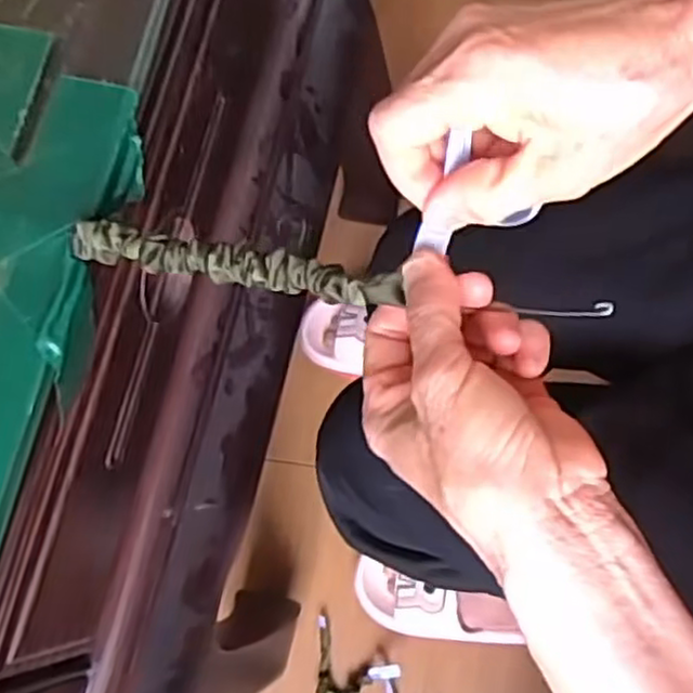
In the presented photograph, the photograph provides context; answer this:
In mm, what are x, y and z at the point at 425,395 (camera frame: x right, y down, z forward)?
(29, 17, 264)

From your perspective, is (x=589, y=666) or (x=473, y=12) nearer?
(x=589, y=666)

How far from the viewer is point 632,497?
384mm

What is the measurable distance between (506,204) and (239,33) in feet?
0.974

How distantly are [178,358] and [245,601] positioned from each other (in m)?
0.429

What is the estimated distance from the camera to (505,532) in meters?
0.240

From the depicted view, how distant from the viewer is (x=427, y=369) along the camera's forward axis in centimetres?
26.6

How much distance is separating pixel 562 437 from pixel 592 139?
10.4 cm

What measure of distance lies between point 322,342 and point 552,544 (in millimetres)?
711

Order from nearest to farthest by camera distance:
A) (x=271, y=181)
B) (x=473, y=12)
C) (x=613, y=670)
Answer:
(x=613, y=670) → (x=473, y=12) → (x=271, y=181)

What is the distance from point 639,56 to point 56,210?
0.264 metres

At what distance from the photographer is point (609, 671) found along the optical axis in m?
0.231

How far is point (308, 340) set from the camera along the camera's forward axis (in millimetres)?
930

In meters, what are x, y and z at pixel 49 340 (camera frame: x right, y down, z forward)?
(-0.125, -0.002, 0.362)

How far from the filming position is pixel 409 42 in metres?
1.200

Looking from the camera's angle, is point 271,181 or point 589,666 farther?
point 271,181

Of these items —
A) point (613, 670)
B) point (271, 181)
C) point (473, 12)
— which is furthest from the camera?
point (271, 181)

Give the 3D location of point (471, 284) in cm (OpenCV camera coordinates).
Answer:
(5.0, -2.4, 29.2)

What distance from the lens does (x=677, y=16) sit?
0.239m

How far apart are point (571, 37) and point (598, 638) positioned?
0.634 feet

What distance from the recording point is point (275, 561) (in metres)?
0.884

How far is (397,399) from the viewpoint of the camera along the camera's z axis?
0.290m
